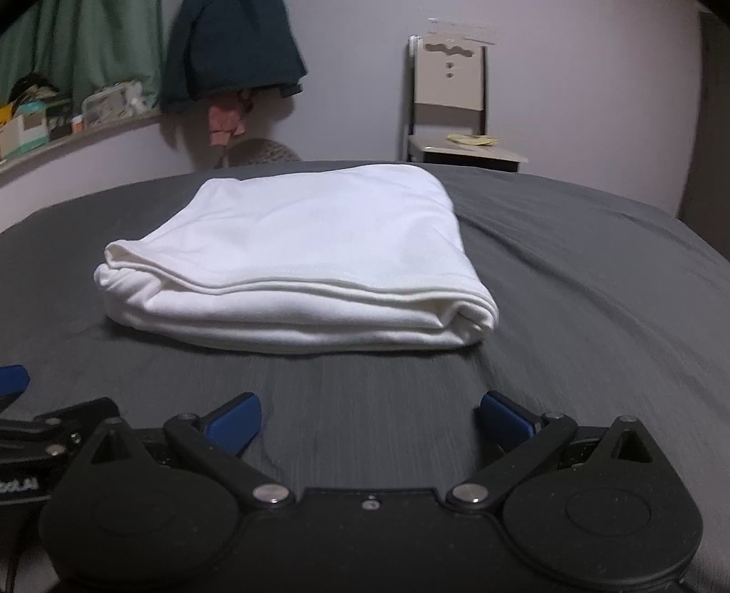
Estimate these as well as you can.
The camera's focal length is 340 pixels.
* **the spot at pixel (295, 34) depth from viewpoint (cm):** 112.2
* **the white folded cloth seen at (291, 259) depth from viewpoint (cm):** 17.9
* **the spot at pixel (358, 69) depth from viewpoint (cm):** 126.2
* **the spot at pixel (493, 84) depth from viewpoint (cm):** 127.5
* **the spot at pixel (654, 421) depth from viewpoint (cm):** 12.7
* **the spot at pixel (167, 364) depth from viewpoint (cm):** 15.7
